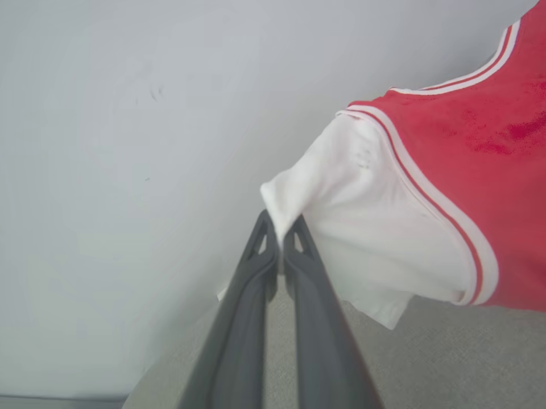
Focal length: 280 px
Estimate the distance between the camera and the spot at pixel [8, 167]. A rough figure will do. Don't use digits. thirty-nine centimetres
Say whether the spot at pixel [171, 140] is located less than 19 centimetres from the camera that shot this. Write 1 for yes and 0 for no. 0
Given the spot at pixel [116, 30] and the spot at pixel [221, 228], return the one farther from the camera. the spot at pixel [221, 228]
At what distance from the camera does the spot at pixel [157, 98] appear? A rough figure will do. Don't use digits. forty centimetres
Which one is more in the foreground, the spot at pixel [216, 129] or the spot at pixel [54, 357]? the spot at pixel [216, 129]
